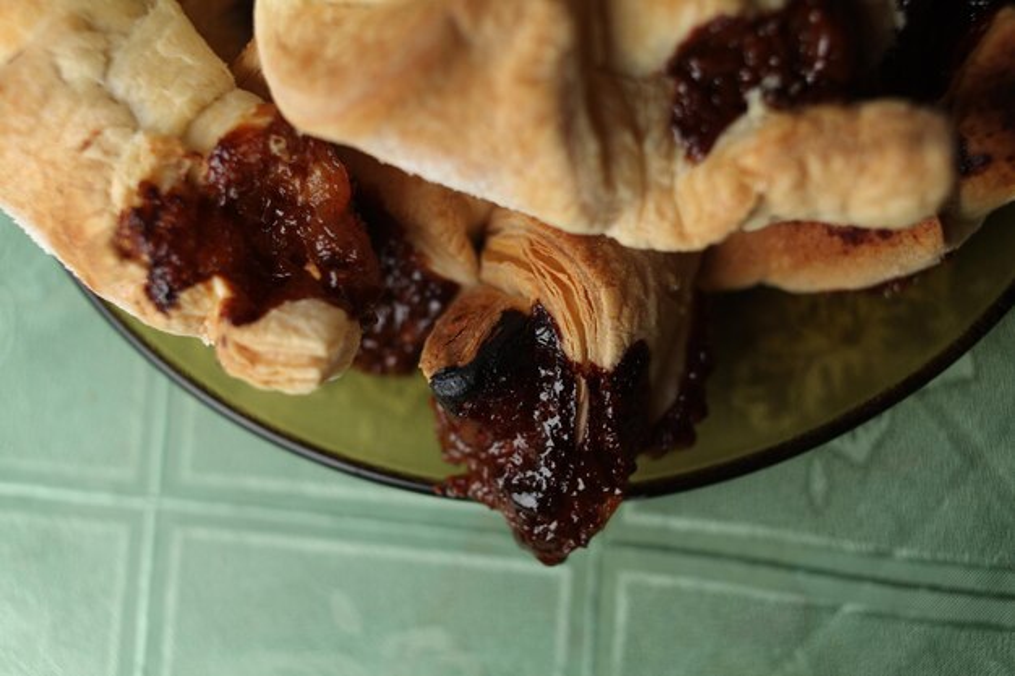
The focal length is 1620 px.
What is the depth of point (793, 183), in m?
0.236
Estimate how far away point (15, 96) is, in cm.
26.5
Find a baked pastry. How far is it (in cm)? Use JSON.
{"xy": [558, 375], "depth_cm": 28.5}
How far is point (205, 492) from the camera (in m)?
0.375
